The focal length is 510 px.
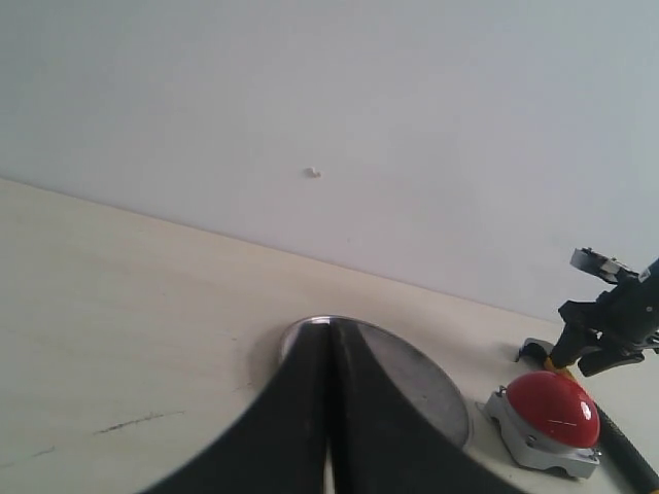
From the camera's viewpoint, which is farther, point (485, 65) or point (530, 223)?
point (530, 223)

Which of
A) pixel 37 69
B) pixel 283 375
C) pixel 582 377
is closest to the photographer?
pixel 283 375

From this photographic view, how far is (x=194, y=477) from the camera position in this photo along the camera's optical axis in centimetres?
6.0

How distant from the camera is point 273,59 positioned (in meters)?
0.611

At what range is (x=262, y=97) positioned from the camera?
629 mm

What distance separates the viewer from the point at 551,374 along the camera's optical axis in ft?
1.728

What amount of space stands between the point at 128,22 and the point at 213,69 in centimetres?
10.2

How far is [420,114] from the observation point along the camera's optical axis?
67.2 centimetres

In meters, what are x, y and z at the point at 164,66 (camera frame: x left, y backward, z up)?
(0.190, -0.595, 0.185)

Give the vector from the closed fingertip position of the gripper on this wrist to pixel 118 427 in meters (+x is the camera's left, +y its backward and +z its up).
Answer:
(0.148, -0.240, -0.111)

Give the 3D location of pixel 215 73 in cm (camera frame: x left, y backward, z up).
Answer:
(13.3, -60.8, 18.0)

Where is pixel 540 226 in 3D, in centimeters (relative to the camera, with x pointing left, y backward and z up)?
(-32.6, -78.2, -0.4)

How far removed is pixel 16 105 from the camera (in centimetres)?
58.9

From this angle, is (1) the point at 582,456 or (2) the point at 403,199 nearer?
(1) the point at 582,456

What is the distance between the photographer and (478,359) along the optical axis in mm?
650

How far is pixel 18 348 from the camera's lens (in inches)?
15.43

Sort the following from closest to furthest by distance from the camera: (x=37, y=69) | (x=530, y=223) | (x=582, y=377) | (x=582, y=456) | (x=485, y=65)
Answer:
(x=582, y=456) → (x=37, y=69) → (x=485, y=65) → (x=582, y=377) → (x=530, y=223)

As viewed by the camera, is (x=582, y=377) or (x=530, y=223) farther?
(x=530, y=223)

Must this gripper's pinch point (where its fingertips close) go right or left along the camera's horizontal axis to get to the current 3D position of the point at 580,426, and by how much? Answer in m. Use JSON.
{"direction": "right", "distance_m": 0.237}

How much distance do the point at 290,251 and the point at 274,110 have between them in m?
0.205

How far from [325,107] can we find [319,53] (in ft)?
0.218

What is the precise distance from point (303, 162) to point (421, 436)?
2.015 ft

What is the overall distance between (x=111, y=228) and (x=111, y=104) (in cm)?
14.8

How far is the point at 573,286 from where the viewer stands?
2.769 feet

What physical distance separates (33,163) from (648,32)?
80.0 centimetres

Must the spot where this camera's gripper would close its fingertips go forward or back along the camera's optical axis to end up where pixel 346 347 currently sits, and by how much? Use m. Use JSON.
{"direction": "back", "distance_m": 0.018}

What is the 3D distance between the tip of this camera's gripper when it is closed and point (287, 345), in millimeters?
389
